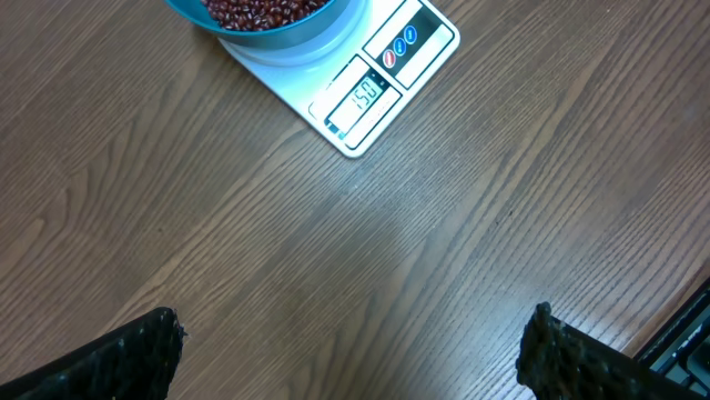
up/down move to align with the scale at x=416, y=50 (tool frame) - Up 5.1 centimetres.
the bowl at x=295, y=40 vert. offset from the tool axis, wrist cam - Up 6.1 centimetres.
end effector to the bowl at x=295, y=40 axial - 23.3 centimetres.
TCP lateral offset to the bowl at x=295, y=40 - Left 4.7 centimetres.
side offset from the jaws to the scale at x=416, y=50 - Right 5.4 centimetres.
the scale at x=416, y=50 camera depth - 32.2 centimetres.
